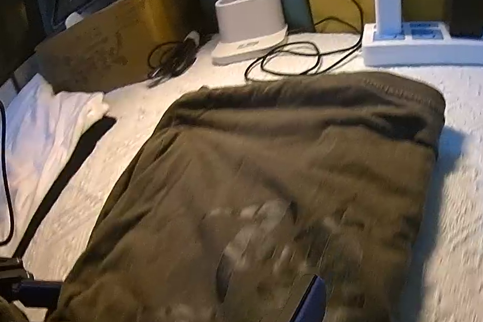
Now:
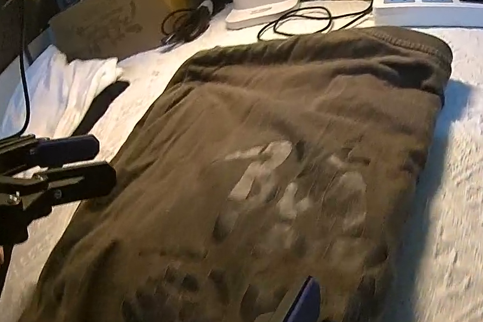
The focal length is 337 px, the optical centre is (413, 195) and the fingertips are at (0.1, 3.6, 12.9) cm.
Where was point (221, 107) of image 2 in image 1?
[211, 156]
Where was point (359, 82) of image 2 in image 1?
[351, 135]
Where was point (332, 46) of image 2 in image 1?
[321, 93]
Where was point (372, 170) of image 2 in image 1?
[367, 235]
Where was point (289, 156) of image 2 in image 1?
[284, 218]
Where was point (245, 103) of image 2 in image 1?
[236, 155]
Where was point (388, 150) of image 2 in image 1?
[382, 214]
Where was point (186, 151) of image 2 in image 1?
[179, 203]
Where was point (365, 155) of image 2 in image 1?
[359, 218]
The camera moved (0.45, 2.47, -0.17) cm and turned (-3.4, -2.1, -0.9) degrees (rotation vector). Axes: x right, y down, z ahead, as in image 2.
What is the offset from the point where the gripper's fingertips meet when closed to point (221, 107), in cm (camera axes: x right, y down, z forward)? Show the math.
In image 1: (211, 156)
Lens distortion: too large to triangulate
Depth: about 21.5 cm
Right of the camera: about -14.4 cm
Down from the camera: about -6.6 cm
Offset = (right, down, depth) - fingertips = (-14.4, -6.6, 21.5) - (0.1, 3.6, 12.9) = (-14.5, -10.2, 8.6) cm
Between the fingers? no
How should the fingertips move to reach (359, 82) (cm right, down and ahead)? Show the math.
In image 1: (351, 135)
Lens distortion: too large to triangulate
Depth: about 22.0 cm
Right of the camera: about -3.7 cm
Down from the camera: about -7.8 cm
Offset = (right, down, depth) - fingertips = (-3.7, -7.8, 22.0) - (0.1, 3.6, 12.9) = (-3.8, -11.4, 9.1) cm
Between the fingers? no
